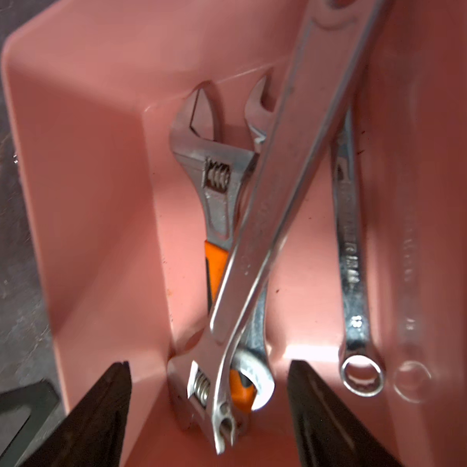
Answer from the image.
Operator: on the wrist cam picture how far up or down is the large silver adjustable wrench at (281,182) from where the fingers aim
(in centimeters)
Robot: up by 5.8 cm
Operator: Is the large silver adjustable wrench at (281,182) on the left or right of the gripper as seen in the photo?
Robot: right
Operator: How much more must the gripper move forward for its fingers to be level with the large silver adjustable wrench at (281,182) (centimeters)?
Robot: 3.5 cm
